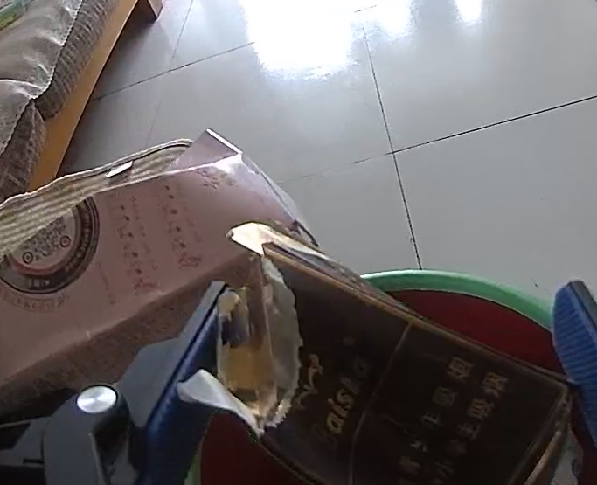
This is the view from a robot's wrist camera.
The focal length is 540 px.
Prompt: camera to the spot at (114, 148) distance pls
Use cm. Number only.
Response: 136.3

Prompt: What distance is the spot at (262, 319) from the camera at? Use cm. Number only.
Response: 10.9

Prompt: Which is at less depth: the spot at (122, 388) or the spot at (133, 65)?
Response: spot at (122, 388)

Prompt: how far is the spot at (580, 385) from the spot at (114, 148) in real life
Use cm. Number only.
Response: 140.8

